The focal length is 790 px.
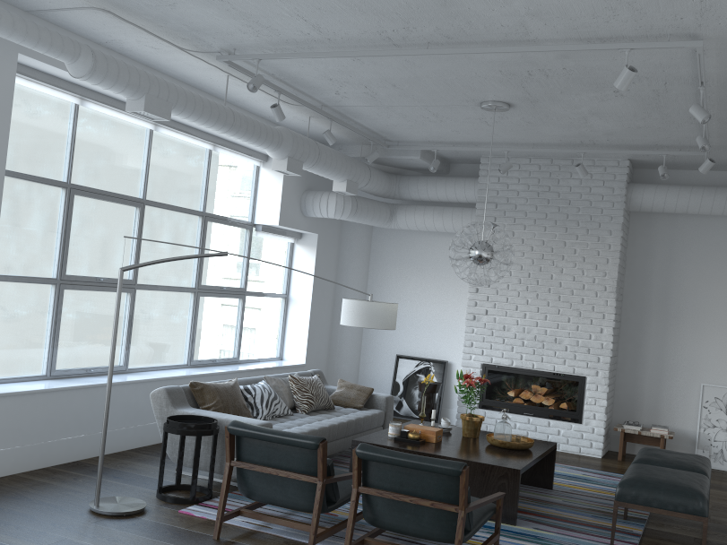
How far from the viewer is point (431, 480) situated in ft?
14.0

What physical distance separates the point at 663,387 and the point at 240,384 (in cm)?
479

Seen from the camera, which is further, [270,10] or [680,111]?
[680,111]

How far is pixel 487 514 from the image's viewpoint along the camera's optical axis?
4.77 m

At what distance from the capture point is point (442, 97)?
6.67m

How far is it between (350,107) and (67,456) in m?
3.84

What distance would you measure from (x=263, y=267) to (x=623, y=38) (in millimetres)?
38298

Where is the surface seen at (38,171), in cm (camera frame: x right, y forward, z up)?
(-834, 2067, 259)

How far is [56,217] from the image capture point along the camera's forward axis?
21148mm

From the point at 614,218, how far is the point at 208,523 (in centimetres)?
549

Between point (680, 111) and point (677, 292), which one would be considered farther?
point (677, 292)

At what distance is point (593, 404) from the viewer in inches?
333

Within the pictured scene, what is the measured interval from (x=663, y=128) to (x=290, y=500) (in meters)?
4.64

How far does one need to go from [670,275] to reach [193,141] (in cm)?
534

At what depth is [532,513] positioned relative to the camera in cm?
590

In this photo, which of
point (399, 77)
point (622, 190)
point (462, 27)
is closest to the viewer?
point (462, 27)

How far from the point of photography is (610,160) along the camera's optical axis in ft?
28.1

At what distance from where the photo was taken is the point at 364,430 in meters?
7.28

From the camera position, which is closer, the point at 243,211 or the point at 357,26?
the point at 357,26

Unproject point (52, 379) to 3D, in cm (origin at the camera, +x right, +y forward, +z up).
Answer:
(-248, 644, -85)

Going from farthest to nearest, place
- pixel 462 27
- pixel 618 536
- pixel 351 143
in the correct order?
pixel 351 143, pixel 618 536, pixel 462 27

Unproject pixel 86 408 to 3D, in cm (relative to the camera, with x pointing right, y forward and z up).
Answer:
(-219, 637, -107)

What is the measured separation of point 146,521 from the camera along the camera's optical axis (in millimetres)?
4954
